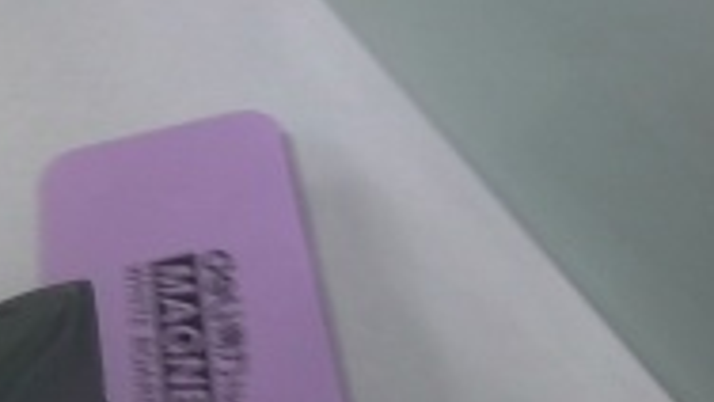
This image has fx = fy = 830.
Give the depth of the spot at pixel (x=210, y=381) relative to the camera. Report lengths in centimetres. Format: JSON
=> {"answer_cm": 13.6}
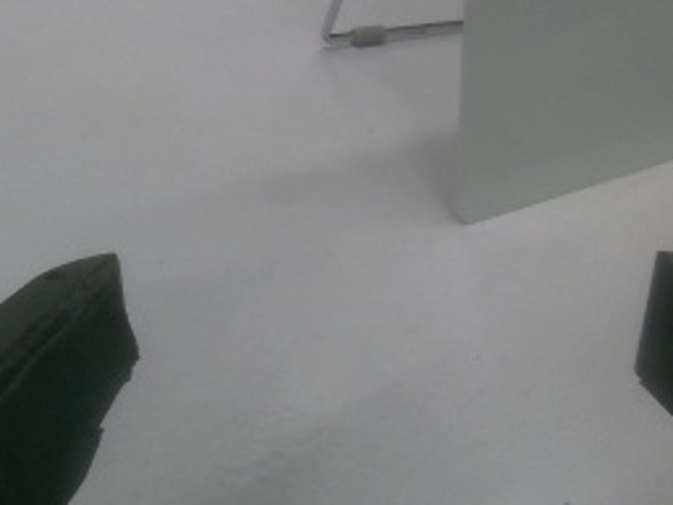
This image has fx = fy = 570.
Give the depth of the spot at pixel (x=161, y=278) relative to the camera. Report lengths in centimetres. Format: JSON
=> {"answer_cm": 18.7}
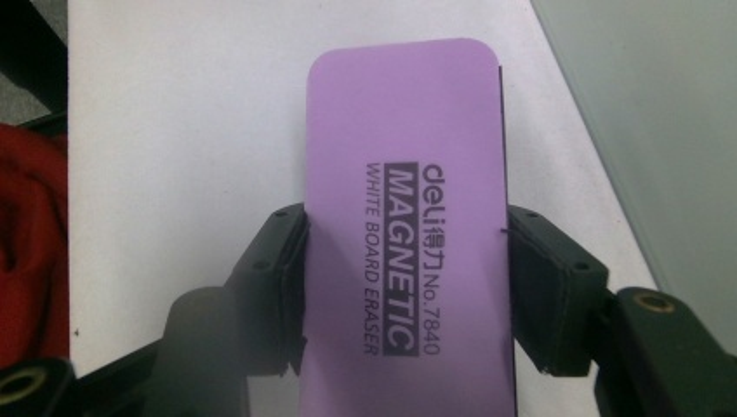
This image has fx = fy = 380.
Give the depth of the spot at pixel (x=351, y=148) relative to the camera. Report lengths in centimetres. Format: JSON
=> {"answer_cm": 8.5}
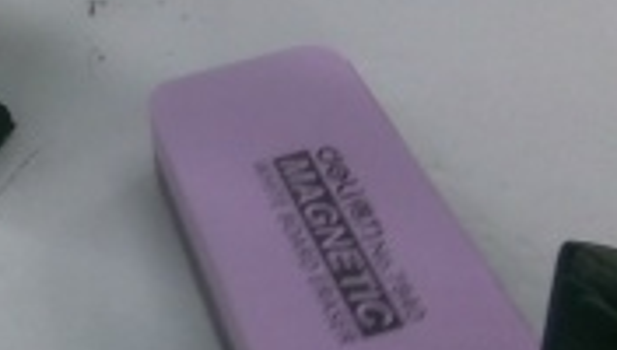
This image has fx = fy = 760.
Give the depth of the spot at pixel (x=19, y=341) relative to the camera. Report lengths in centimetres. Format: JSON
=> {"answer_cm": 16.3}
